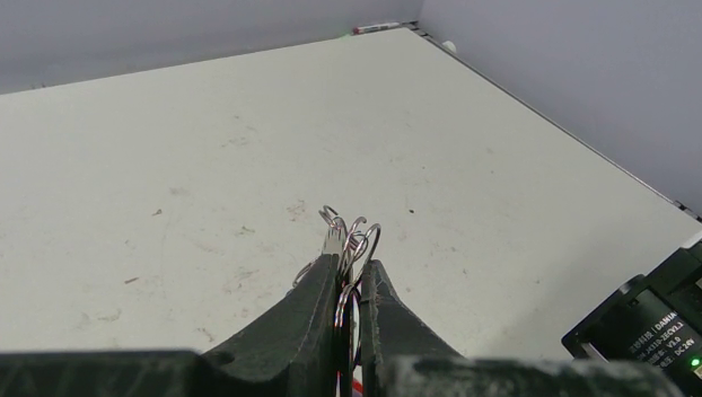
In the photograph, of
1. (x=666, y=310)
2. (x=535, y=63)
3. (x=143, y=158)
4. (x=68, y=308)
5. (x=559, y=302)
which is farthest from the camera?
(x=535, y=63)

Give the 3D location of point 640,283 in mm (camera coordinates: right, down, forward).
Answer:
(144, 42, 235)

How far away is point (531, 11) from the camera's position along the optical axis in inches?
35.17

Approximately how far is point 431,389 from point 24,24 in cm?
78.0

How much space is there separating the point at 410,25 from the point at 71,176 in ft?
2.593

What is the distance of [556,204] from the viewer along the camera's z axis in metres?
0.679

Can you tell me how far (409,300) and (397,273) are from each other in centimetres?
3.7

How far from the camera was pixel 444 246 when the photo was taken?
57.6cm

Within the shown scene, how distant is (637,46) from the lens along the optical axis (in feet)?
2.520

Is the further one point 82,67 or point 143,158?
point 82,67

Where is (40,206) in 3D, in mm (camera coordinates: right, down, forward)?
(-321, 9, 513)

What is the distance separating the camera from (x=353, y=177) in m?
0.641

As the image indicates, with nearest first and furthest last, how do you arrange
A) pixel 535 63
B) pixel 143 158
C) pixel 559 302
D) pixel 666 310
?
1. pixel 666 310
2. pixel 559 302
3. pixel 143 158
4. pixel 535 63

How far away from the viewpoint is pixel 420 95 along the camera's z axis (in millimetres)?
836

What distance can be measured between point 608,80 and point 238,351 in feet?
2.955

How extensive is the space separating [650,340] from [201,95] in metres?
0.644

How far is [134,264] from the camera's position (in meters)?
0.482

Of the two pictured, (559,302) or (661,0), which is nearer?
(559,302)

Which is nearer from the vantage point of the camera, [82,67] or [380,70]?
[82,67]

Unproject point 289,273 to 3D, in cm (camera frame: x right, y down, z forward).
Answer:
(-6.3, 7.8, 50.7)

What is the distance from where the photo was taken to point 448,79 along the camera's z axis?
2.951 ft

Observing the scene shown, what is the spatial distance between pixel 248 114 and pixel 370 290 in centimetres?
62.4

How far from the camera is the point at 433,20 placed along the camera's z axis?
107.9 centimetres
